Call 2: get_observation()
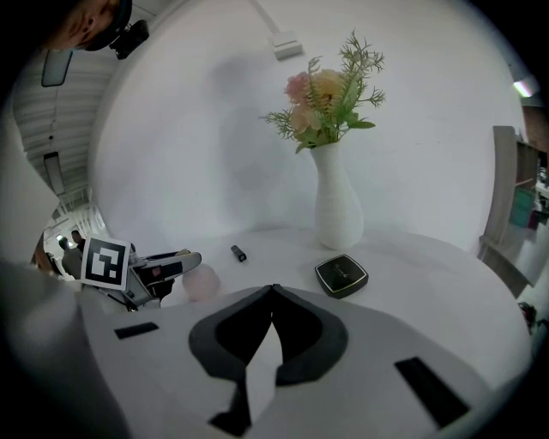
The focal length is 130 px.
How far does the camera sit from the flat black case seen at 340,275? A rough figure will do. About 17 cm from the camera.
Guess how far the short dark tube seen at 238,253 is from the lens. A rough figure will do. Around 32 cm.
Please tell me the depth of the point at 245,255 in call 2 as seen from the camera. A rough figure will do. Roughly 34 cm from the viewpoint.
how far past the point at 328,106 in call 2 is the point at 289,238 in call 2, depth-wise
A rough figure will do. It's 23 cm farther away.
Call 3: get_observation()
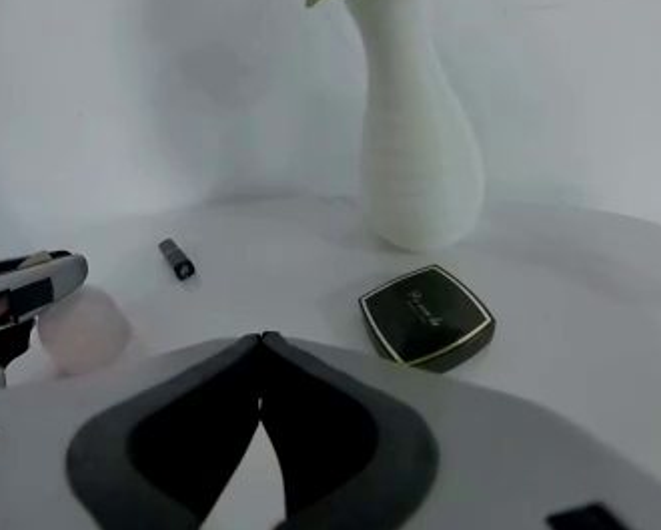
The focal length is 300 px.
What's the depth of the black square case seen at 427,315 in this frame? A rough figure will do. It's 19 cm away.
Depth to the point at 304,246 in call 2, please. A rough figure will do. 30 cm.
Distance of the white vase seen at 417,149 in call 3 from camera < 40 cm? Yes.
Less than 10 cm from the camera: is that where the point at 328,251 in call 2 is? No.
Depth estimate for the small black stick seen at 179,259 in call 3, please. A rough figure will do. Maybe 29 cm.
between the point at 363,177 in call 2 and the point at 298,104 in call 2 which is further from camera I'd go with the point at 363,177 in call 2.
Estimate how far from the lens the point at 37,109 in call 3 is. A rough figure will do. It's about 34 cm away.
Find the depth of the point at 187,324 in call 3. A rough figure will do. It's about 25 cm away.
